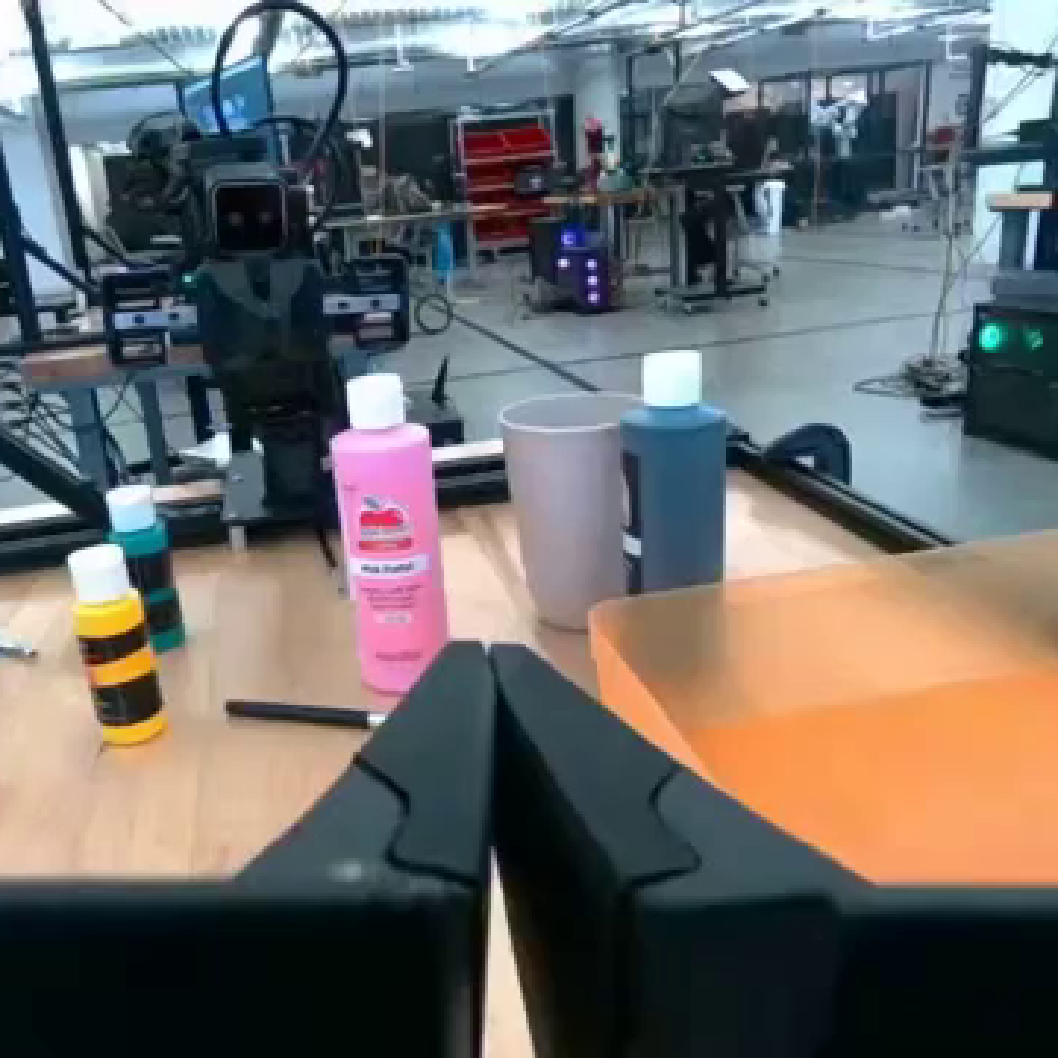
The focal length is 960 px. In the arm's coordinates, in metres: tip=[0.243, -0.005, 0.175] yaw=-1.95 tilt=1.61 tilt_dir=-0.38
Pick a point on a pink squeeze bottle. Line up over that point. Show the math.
Pink squeeze bottle: at (380, 451)
Where the gripper would land: below the image
Error right in the image ≈ -0.030 m
Error up in the image ≈ 0.348 m
Image right, in the arm's axes = (cos(yaw), sin(yaw)) = (cos(-1.95), sin(-1.95)) = (-0.370, -0.929)
Image up, in the arm's axes = (-sin(yaw), cos(yaw)) = (0.929, -0.370)
Move = error right × image right + error up × image up = -0.030 × (-0.370, -0.929) + 0.348 × (0.929, -0.370) = (0.334, -0.101) m
New position = tip + move = (0.243, -0.005) + (0.334, -0.101) = (0.577, -0.106) m
Length of the move = √(0.334² + (-0.101)²) = 0.349 m
Already lined up (within 0.02 m)? 0.349 ≥ 0.02, so no
